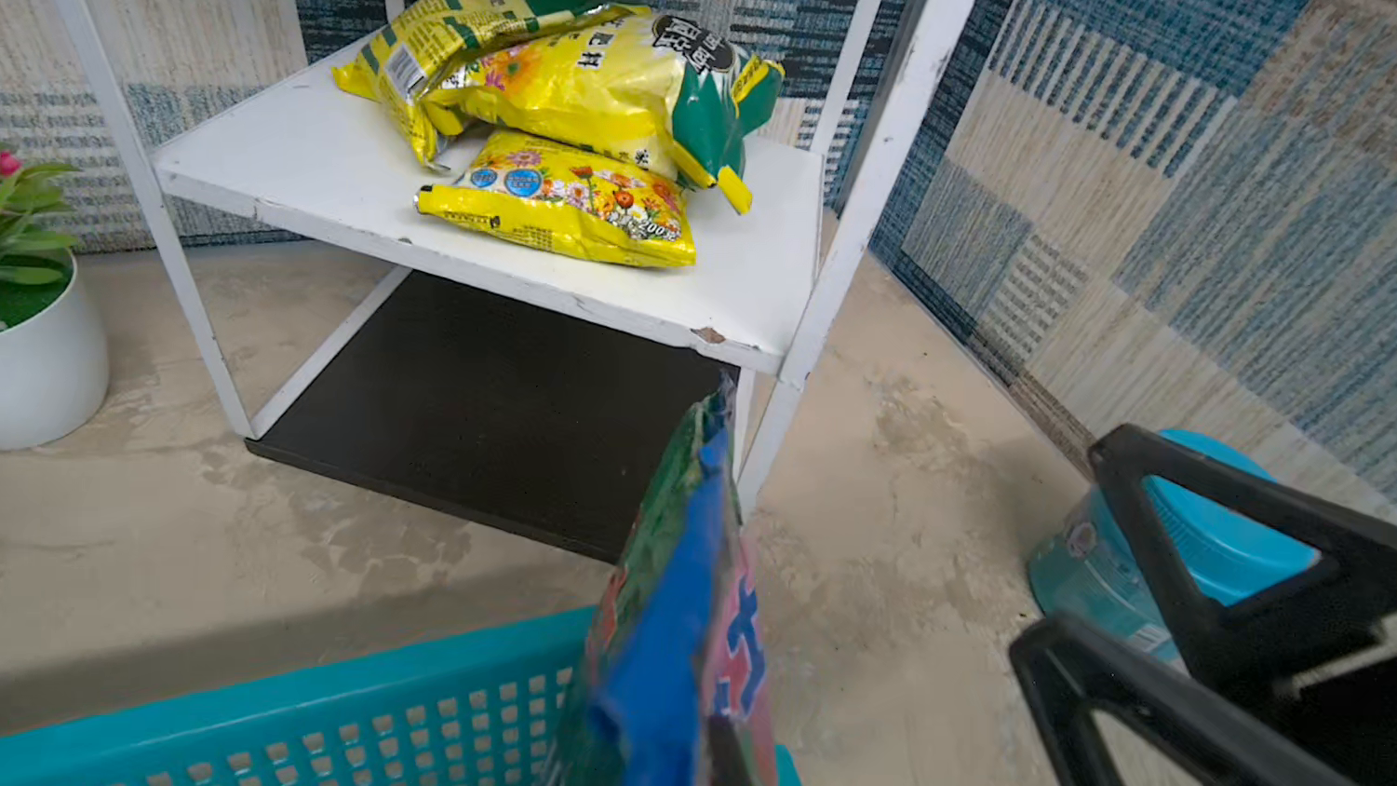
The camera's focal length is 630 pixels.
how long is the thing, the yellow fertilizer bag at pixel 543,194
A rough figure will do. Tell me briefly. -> Roughly 9 centimeters.
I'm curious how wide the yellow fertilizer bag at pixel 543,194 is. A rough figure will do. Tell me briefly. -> Roughly 4 centimeters.
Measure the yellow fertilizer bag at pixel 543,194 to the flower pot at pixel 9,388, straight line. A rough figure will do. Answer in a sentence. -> It comes to 30 centimeters.
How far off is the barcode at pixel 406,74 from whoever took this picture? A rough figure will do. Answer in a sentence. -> It's about 27 centimeters away.
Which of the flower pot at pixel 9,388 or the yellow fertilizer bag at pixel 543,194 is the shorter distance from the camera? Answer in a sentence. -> The nearer one is the yellow fertilizer bag.
